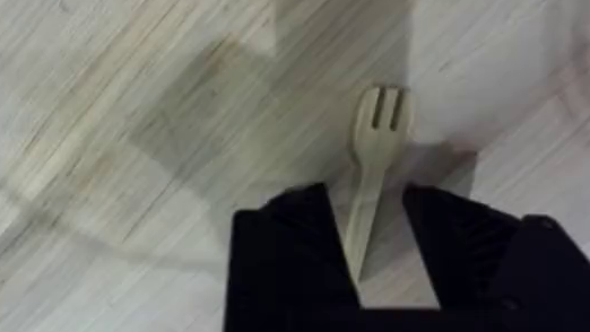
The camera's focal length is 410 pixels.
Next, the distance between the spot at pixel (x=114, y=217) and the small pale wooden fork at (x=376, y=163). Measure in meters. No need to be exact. 0.13 m
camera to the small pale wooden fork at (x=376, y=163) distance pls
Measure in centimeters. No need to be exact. Looks like 20 cm.
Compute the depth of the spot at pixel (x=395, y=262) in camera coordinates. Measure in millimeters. It's 232 mm away.
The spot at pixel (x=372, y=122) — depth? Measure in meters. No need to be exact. About 0.20 m from the camera.
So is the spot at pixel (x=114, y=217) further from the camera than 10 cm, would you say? yes
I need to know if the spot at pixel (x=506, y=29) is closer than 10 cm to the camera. no
